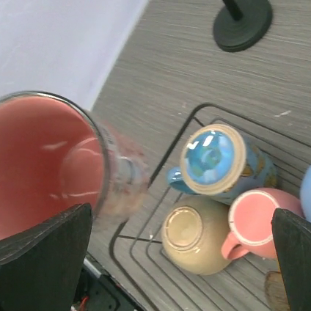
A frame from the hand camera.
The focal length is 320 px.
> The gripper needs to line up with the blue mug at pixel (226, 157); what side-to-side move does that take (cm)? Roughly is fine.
right: 5cm
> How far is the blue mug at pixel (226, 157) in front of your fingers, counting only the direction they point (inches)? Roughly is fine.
6in
